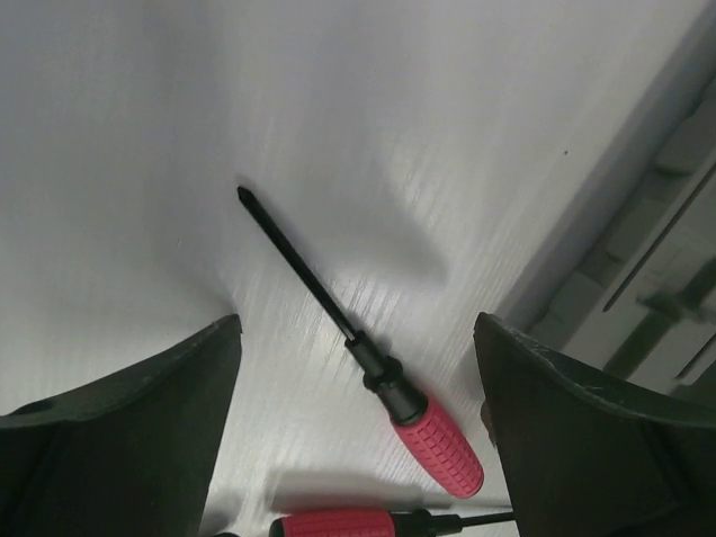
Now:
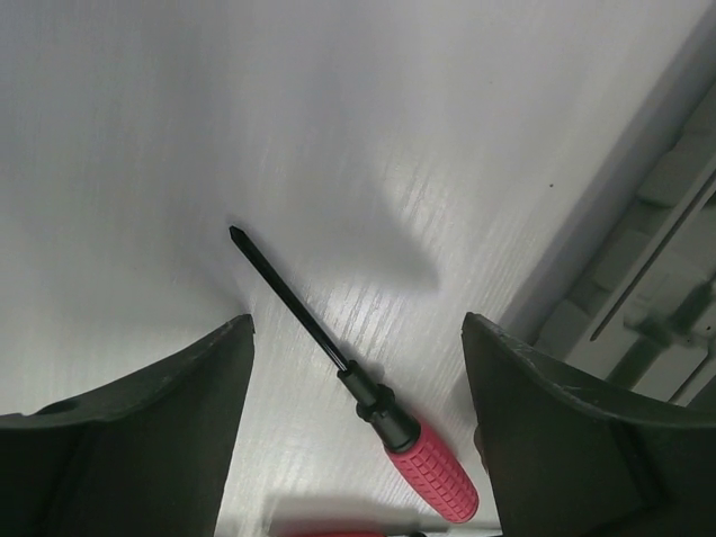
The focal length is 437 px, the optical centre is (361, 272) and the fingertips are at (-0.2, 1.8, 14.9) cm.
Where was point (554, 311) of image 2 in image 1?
[565, 283]
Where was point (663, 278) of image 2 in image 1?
[675, 252]
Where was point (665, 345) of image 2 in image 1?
[676, 319]
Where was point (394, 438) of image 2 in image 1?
[401, 410]
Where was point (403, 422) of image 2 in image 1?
[410, 395]
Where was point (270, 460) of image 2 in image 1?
[274, 432]
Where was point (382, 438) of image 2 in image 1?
[388, 410]
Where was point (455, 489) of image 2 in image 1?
[461, 463]
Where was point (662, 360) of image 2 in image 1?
[673, 334]
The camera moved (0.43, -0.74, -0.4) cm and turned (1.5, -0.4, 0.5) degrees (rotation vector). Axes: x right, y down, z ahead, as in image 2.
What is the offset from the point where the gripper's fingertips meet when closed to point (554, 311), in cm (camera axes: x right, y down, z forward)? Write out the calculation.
Same point in image 1: (565, 283)
Lens distortion: small
Without the rotation = (565, 283) rotated by (-1.5, 0.4, -0.5) degrees = (569, 293)
Shift in y = 293 − 311 = -18 px
Pixels from centre = 293 − 272 = 21 px
Depth = (focal length × move down − pixels from centre × move ahead) / shift = (437 × (-0.74) − 21 × (-0.4)) / (-18) = (-323.38 − (-8.4)) / (-18) = -314.98 / (-18) = 17.5 cm
Right of the camera = (x − centre x) × depth / focal length = (554 − 361) × 17.5 / 437 = 7.7 cm
Down from the camera = (y − centre y) × depth / focal length = (311 − 272) × 17.5 / 437 = 1.6 cm
From the fingertips = (right, down, depth) − fingertips = (7.7, 1.6, 17.5) − (-0.2, 1.8, 14.9) = (7.9, -0.2, 2.6) cm
Would the fingertips close on that exact spot? no
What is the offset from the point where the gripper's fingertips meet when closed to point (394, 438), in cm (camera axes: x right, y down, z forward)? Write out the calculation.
Same point in image 1: (401, 410)
Lens distortion: small
Without the rotation = (401, 410) rotated by (-1.5, 0.4, -0.5) degrees = (406, 422)
Shift in y = 422 − 438 = -16 px
Pixels from centre = 422 − 272 = 150 px
Depth = (focal length × move down − pixels from centre × move ahead) / shift = (437 × (-0.74) − 150 × (-0.4)) / (-16) = (-323.38 − (-60)) / (-16) = -263.38 / (-16) = 16.5 cm
Right of the camera = (x − centre x) × depth / focal length = (394 − 361) × 16.5 / 437 = 1.2 cm
Down from the camera = (y − centre y) × depth / focal length = (438 − 272) × 16.5 / 437 = 6.3 cm
From the fingertips = (right, down, depth) − fingertips = (1.2, 6.3, 16.5) − (-0.2, 1.8, 14.9) = (1.4, 4.5, 1.6) cm
Would the fingertips close on that exact spot? no
